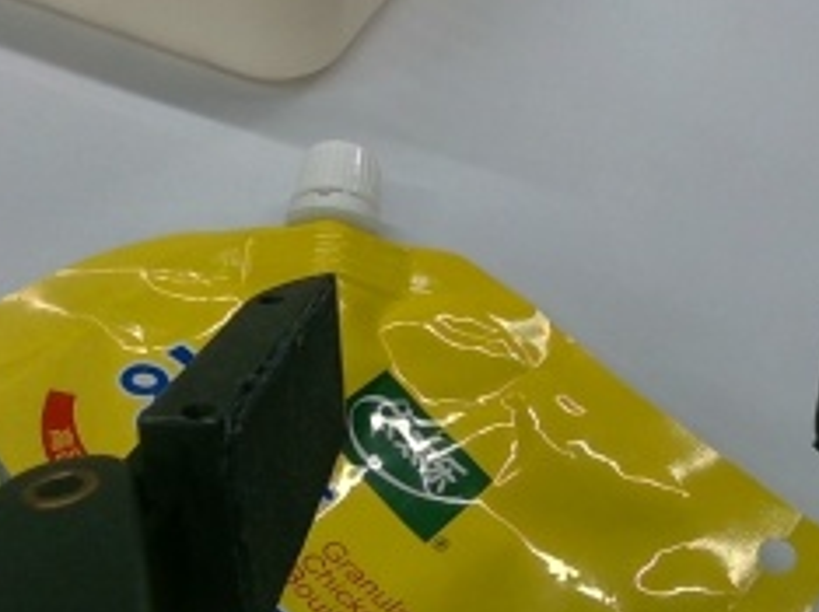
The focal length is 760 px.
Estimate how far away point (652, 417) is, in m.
0.160
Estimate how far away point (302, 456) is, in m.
0.084
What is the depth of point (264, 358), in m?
0.076
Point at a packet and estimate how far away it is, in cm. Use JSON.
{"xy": [540, 540], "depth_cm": 14.6}
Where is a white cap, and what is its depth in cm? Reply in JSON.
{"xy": [334, 194], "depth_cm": 17.2}
